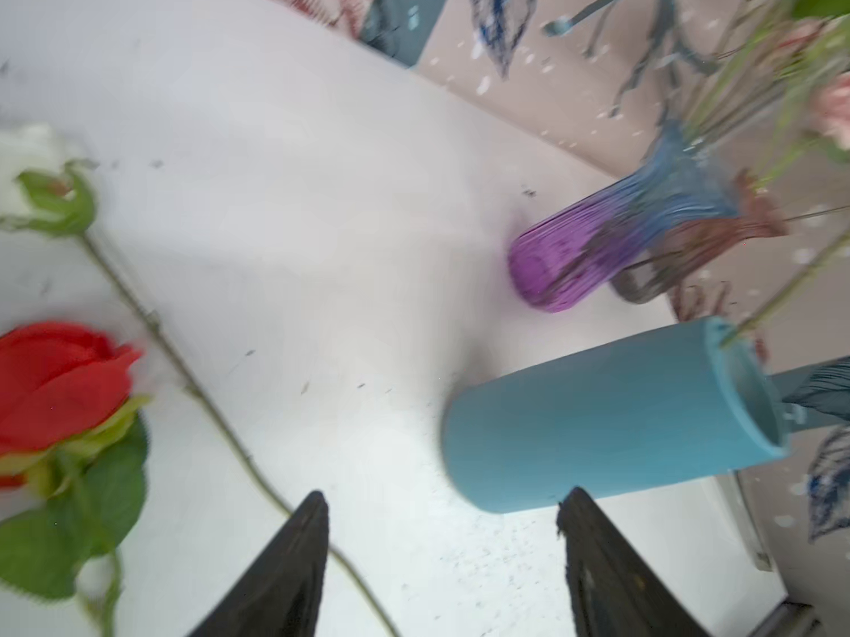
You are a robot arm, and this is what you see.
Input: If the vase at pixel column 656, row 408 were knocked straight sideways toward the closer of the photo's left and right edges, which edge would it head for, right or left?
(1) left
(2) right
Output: 2
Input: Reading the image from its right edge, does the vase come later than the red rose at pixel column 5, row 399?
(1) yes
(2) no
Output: 2
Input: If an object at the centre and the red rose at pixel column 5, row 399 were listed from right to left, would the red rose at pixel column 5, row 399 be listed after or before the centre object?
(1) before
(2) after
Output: 2
